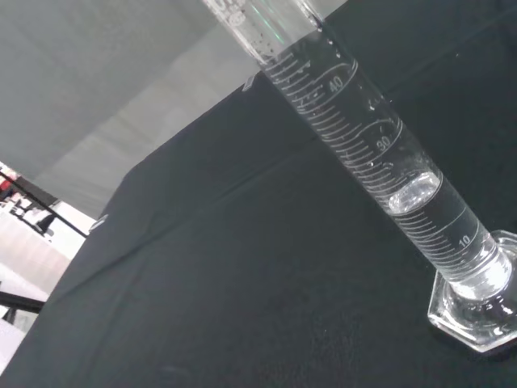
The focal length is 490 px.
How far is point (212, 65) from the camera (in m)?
1.836
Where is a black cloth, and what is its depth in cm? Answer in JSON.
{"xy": [261, 274], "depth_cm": 37.4}
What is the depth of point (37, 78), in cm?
193.7
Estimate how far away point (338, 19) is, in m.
0.690
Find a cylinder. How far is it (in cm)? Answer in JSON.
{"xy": [295, 48], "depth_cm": 15.7}
